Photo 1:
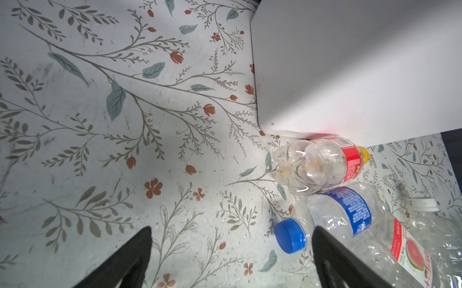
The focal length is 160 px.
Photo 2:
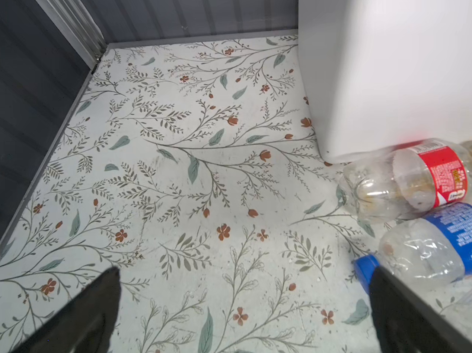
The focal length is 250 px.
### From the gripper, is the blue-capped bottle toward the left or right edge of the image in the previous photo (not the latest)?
right

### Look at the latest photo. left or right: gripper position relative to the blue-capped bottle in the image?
left

